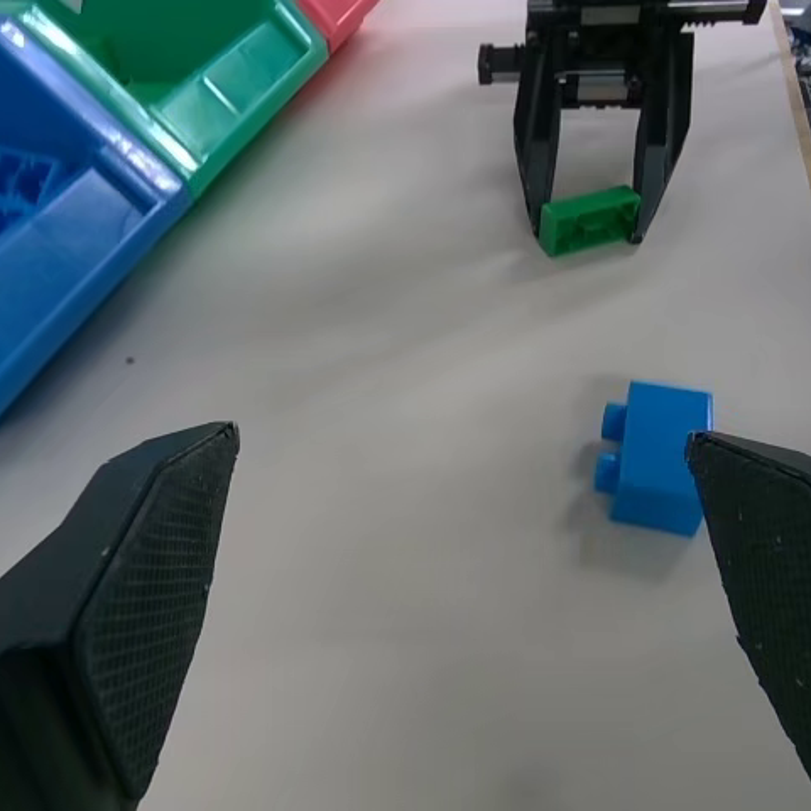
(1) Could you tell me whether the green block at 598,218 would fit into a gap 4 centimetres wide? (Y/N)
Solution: Y.
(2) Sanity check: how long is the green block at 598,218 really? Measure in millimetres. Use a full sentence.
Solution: The maximum extent of the green block at 598,218 is roughly 33 millimetres.
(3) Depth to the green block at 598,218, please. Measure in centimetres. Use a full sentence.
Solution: The camera sees the green block at 598,218 at a depth of 22.0 centimetres.
